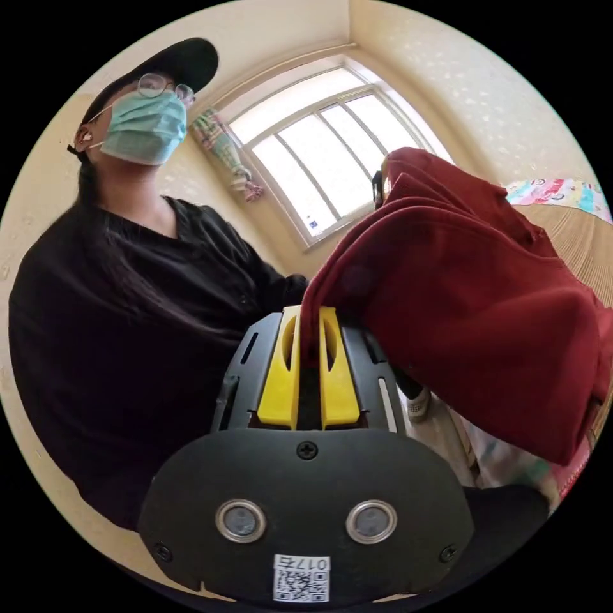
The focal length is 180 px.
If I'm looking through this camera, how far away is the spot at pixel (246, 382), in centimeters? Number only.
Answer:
7.1
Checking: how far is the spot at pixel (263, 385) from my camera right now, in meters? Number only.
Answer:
0.070
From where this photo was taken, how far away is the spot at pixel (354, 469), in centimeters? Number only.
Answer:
3.9
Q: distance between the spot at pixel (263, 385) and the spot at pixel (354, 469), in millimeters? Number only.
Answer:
47
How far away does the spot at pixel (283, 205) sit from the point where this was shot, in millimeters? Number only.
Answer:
1904
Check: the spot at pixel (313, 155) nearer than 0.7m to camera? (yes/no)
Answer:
No
